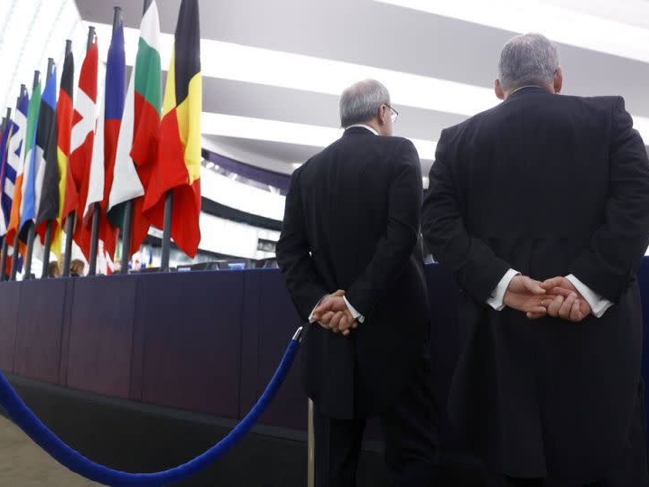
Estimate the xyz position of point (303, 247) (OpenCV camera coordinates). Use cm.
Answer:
(-7, 1, 151)

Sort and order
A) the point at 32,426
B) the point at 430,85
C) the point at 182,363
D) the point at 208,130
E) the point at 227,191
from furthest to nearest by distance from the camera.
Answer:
the point at 227,191 > the point at 208,130 > the point at 430,85 > the point at 182,363 > the point at 32,426

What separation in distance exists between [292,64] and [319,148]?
2922 millimetres

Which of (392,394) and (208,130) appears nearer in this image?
(392,394)

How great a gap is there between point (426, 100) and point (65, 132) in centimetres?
537

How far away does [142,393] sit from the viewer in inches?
94.6

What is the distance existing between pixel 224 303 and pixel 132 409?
813 millimetres

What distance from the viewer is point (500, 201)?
1.08 meters

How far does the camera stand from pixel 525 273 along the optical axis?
39.7 inches

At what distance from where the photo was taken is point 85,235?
3.58 metres

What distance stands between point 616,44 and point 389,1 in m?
3.15

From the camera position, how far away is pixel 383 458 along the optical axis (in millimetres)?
1761

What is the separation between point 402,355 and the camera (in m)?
1.27

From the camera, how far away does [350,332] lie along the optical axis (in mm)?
1310

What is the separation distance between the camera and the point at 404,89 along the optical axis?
275 inches

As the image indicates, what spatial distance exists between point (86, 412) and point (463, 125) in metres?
2.61

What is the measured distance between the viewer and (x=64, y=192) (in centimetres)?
370

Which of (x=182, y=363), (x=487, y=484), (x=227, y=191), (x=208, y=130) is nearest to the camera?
(x=487, y=484)

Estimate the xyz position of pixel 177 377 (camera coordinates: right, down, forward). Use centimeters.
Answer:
(-76, 69, 229)

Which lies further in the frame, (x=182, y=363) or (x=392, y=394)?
(x=182, y=363)

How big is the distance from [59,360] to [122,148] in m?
1.49

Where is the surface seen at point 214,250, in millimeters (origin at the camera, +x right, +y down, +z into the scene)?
(-2981, 198, 12047)

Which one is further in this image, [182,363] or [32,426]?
[182,363]
